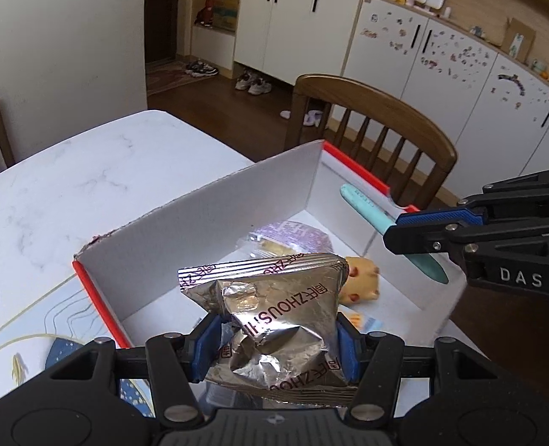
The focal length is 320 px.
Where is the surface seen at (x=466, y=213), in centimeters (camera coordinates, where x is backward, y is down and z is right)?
(-15.9, -0.7, 11.0)

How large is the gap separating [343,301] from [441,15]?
6.368 feet

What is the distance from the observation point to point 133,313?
0.281 metres

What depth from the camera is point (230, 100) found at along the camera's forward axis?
228.7 centimetres

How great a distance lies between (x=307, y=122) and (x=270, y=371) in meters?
2.115

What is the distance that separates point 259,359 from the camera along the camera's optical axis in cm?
12.0

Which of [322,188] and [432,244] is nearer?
[432,244]

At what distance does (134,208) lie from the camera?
0.381 meters

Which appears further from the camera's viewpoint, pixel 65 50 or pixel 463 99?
pixel 463 99

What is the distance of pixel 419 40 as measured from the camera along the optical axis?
139.4cm

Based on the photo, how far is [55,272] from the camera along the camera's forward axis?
298 mm

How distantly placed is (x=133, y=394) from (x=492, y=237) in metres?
0.290

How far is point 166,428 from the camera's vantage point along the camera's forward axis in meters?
0.051

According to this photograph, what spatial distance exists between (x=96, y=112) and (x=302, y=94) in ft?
2.721

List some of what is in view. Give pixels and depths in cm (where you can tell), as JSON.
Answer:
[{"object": "red-and-white cardboard box", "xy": [202, 215], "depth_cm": 28.1}, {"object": "silver foil snack bag", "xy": [274, 313], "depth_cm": 12.7}, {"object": "blue patterned mat", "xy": [2, 368]}, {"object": "yellow spotted toy", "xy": [363, 288], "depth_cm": 29.9}]

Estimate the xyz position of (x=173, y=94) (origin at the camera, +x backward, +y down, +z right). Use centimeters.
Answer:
(-226.6, -102.1, -78.7)

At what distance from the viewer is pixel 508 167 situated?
4.490 ft

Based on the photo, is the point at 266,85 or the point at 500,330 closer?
the point at 500,330
